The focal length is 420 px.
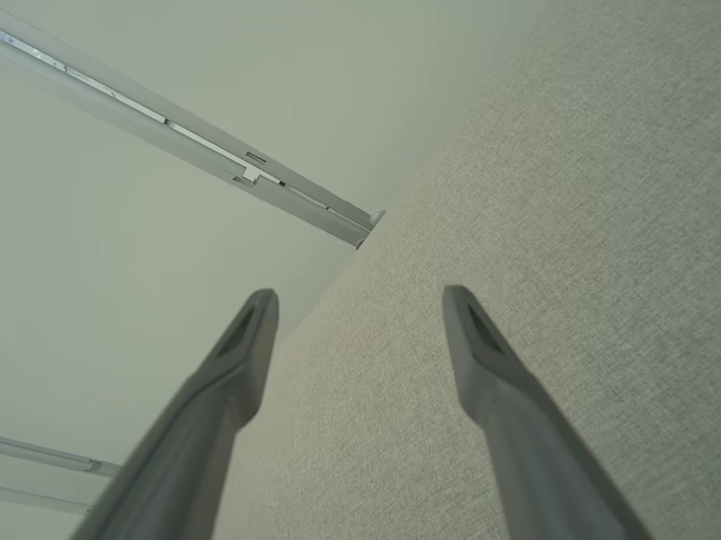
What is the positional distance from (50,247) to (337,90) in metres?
0.612

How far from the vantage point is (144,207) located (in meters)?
0.742

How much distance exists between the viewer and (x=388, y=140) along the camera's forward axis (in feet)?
2.396

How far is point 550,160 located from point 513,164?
3.3 cm

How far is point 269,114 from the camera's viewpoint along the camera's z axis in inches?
26.95

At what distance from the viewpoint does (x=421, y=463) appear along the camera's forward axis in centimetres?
25.6

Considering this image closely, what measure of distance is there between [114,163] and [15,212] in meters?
0.218

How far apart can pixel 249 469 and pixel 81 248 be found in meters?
0.574

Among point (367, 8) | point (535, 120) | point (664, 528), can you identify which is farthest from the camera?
point (367, 8)

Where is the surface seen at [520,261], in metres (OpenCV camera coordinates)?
(0.097, -0.005, 0.257)

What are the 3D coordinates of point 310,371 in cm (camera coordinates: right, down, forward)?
(-5.3, 10.7, 44.2)

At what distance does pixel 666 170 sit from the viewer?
0.203m

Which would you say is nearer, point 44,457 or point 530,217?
point 530,217

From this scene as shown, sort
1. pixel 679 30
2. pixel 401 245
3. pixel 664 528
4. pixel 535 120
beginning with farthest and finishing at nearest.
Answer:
pixel 401 245, pixel 535 120, pixel 679 30, pixel 664 528

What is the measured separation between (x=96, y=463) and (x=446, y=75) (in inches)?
51.88

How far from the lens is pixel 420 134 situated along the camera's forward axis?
2.398ft

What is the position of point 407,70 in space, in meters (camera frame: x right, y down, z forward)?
(0.076, -0.319, 0.668)

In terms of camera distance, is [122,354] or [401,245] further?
[122,354]

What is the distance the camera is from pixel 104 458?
3.770 ft

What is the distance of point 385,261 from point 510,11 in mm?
489

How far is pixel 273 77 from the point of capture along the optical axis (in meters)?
0.652

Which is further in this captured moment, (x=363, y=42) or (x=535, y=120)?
(x=363, y=42)

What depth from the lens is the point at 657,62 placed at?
0.776 feet
